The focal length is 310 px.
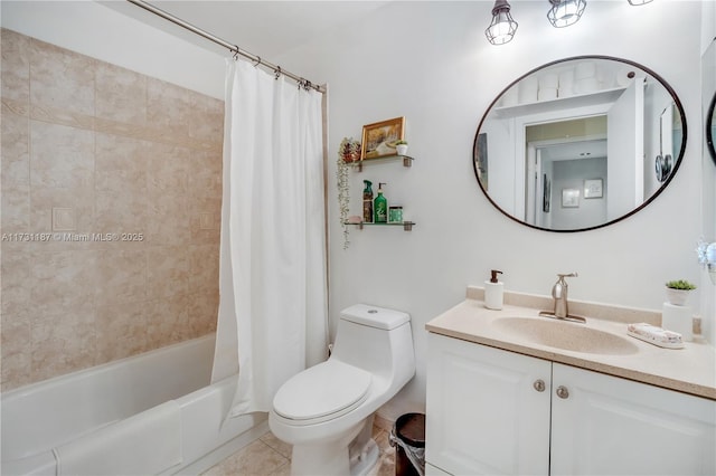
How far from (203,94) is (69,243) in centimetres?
132

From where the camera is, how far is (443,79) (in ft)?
5.33

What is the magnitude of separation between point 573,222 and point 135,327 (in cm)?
252

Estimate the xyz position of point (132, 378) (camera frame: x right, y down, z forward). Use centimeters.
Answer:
(-138, 86, 189)

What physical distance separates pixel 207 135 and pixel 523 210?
7.22ft

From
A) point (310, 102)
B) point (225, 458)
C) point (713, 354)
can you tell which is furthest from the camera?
point (310, 102)

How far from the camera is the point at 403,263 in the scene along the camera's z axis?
1.81 metres

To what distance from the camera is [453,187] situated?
1612mm

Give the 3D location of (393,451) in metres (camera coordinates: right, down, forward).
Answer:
(0.19, 1.18, 1.69)

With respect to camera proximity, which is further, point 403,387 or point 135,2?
point 403,387

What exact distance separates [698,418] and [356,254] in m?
1.56

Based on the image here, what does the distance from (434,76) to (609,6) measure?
730 mm

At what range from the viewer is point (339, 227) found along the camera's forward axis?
211 cm

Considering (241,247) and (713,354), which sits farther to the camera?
(241,247)

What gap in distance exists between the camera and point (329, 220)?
216cm

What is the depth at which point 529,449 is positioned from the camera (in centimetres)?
99

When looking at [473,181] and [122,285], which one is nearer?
[473,181]

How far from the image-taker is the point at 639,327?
3.50ft

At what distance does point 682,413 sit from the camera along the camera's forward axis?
79 cm

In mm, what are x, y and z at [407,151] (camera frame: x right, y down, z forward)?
(284, -495, 1760)

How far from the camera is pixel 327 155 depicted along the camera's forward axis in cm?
216

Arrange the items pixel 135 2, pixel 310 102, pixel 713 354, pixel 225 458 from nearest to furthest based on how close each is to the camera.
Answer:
pixel 713 354, pixel 135 2, pixel 225 458, pixel 310 102

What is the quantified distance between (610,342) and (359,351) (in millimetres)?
1088
